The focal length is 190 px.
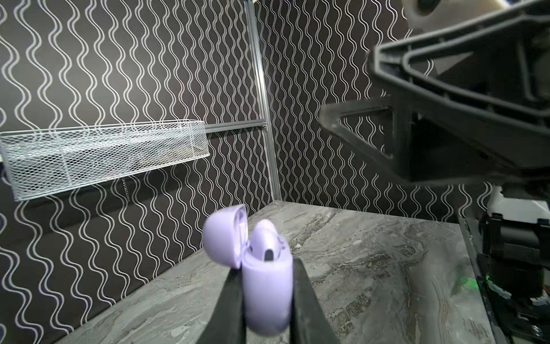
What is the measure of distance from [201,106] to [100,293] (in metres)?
0.613

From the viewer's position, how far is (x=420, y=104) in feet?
0.264

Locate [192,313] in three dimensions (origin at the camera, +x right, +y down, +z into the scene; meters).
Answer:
(-0.174, 0.320, 0.432)

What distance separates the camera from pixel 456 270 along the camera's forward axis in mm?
430

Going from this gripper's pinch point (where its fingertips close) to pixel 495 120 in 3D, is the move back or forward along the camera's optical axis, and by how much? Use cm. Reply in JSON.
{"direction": "back", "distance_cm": 2.2}

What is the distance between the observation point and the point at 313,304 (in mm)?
65

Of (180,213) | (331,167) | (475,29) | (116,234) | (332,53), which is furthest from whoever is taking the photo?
(331,167)

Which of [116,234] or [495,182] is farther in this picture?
[116,234]

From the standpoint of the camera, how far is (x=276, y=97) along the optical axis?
3.198 ft

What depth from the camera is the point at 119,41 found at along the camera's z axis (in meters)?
0.561

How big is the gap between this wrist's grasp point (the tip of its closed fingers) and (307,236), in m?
0.604

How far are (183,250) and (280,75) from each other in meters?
0.807

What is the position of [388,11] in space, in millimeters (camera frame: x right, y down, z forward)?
(380, -444, 612)

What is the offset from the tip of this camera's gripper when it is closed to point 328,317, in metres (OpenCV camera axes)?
(0.115, 0.235, 0.280)

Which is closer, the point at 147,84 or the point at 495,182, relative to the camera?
the point at 495,182

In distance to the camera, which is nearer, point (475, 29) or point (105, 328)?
point (475, 29)

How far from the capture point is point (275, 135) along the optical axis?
102.6 cm

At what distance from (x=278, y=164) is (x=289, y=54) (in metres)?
0.504

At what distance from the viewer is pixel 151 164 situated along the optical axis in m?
0.485

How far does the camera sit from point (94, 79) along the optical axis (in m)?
0.516

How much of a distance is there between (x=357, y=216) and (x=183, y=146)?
2.149ft

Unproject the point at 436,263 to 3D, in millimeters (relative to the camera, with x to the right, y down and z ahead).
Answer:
(397, 229, 460)

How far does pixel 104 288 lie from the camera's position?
1.680ft

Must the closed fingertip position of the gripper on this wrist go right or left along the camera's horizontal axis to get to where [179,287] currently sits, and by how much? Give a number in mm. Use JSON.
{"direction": "left", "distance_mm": 243}

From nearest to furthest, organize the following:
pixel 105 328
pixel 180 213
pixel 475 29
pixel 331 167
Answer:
pixel 475 29 → pixel 105 328 → pixel 180 213 → pixel 331 167

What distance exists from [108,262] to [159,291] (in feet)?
0.528

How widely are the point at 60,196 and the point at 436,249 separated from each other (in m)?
0.945
